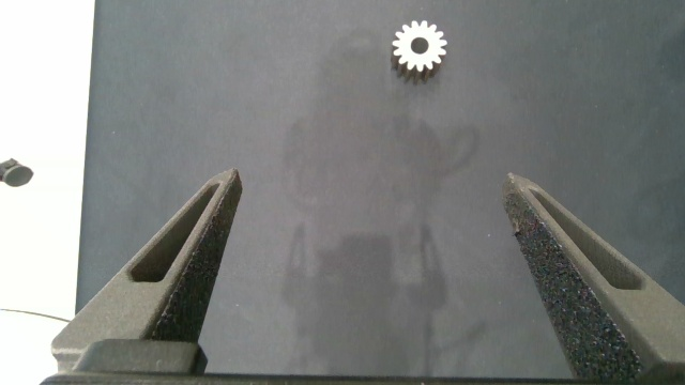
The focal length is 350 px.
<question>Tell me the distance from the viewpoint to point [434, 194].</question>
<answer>288 mm.</answer>
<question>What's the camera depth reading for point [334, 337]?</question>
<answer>281 mm.</answer>
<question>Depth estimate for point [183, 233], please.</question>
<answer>93 mm.</answer>
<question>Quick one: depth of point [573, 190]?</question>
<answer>282 mm.</answer>
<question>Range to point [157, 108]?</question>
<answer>309 mm.</answer>
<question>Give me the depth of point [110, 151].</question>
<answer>307 mm.</answer>
